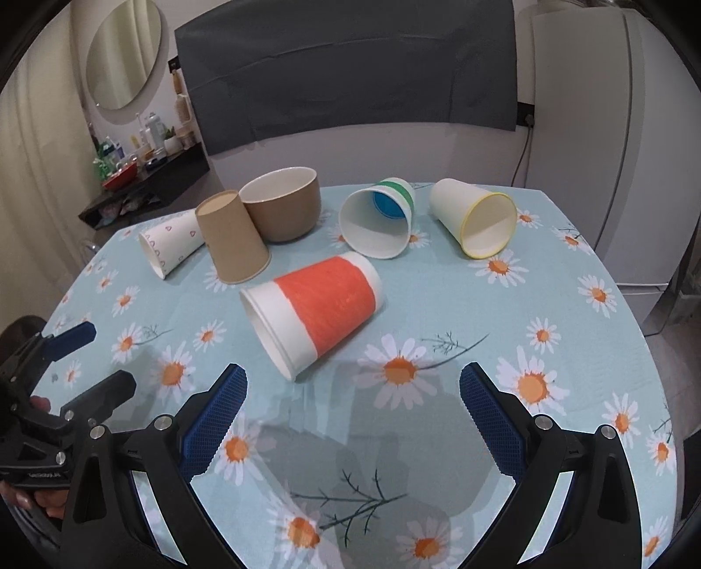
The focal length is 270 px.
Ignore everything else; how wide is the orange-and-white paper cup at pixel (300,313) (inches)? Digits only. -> 2.2
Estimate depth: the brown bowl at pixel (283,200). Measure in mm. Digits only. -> 267
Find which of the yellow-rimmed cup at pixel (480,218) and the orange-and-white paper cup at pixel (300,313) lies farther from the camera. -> yellow-rimmed cup
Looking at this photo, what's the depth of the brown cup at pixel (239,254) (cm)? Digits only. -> 26.3
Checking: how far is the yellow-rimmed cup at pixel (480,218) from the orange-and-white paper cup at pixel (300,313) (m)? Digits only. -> 0.201
